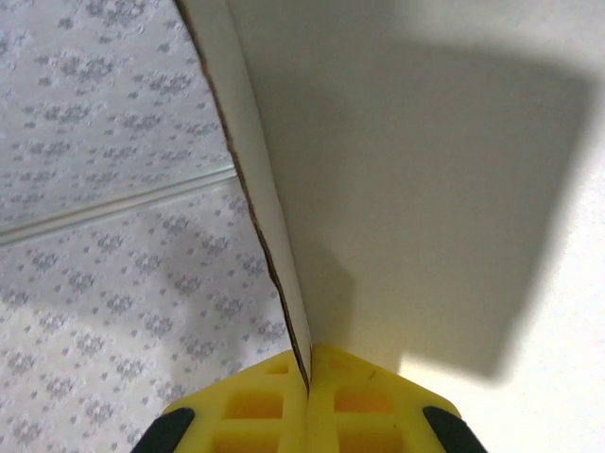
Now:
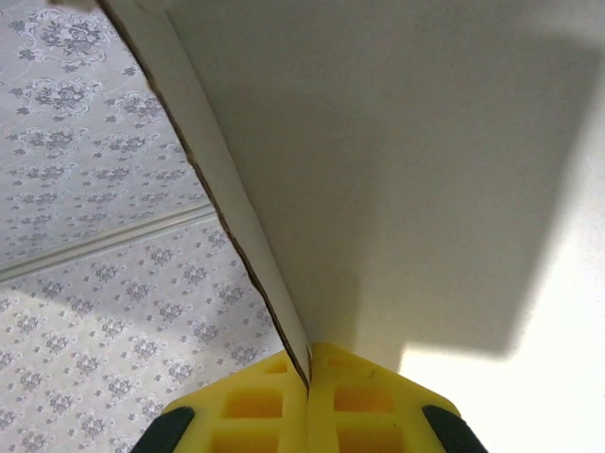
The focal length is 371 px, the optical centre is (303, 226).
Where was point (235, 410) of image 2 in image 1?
on the gripper
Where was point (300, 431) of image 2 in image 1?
on the gripper
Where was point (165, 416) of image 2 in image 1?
on the gripper
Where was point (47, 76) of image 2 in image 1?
out of view
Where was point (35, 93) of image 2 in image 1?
out of view
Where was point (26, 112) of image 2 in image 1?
out of view
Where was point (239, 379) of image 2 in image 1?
on the gripper
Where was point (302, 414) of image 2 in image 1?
on the gripper
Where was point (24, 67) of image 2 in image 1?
out of view
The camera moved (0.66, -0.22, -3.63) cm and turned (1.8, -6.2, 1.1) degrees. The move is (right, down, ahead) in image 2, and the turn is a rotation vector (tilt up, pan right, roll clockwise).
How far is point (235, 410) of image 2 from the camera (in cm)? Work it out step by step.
Match in image 1: it moves with the camera, so can't triangulate
Depth by eye ≈ 7.0 cm
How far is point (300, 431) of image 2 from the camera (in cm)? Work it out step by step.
Match in image 1: it moves with the camera, so can't triangulate
Depth by eye ≈ 5.7 cm
